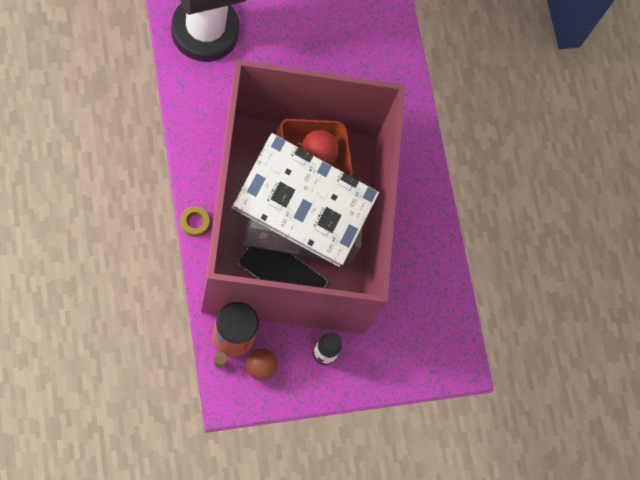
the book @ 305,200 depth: 7 ft
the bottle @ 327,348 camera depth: 7 ft
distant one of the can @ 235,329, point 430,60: Point 430,60
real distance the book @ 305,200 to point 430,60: 4 ft
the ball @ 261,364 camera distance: 7 ft
